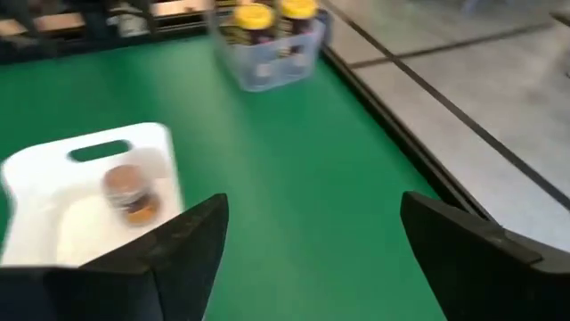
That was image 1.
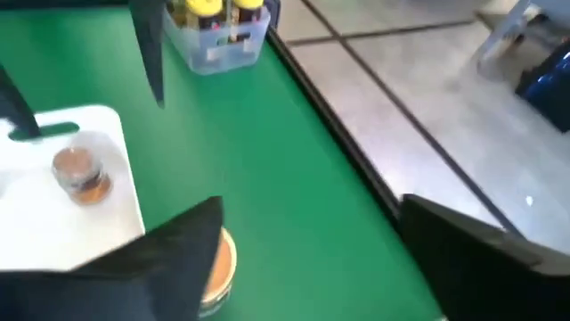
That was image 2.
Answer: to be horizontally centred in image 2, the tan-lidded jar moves right.
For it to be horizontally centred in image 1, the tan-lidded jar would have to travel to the right.
